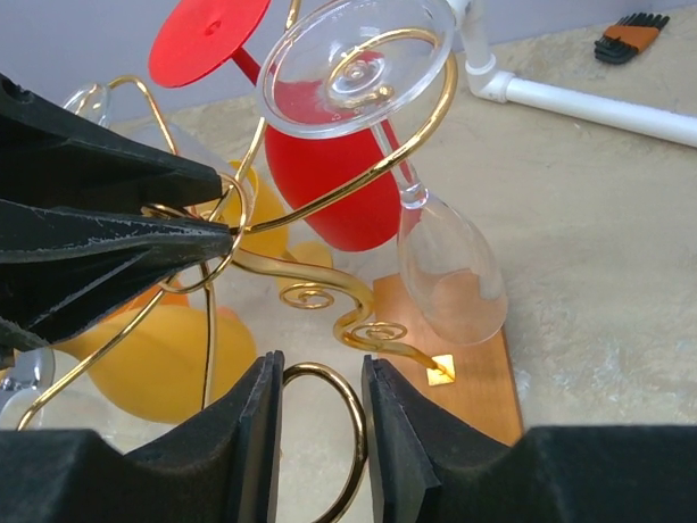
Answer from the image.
Pixel (438, 160) has a depth from the camera of 57.7 cm.
Going straight from pixel (438, 160) to pixel (596, 151) covers 16.4 cm.
The distance from the camera to pixel (579, 371) is 42.8 cm.
Straight-line distance, pixel (222, 16) to pixel (579, 371): 38.6 cm.
From the viewpoint of this photo, pixel (222, 16) is 22.9 cm away.
Measured from the camera, pixel (83, 290) is 16.7 cm away.
The distance between the lens and pixel (596, 151) is 50.8 cm.
The photo places pixel (157, 248) at a depth of 17.3 cm.
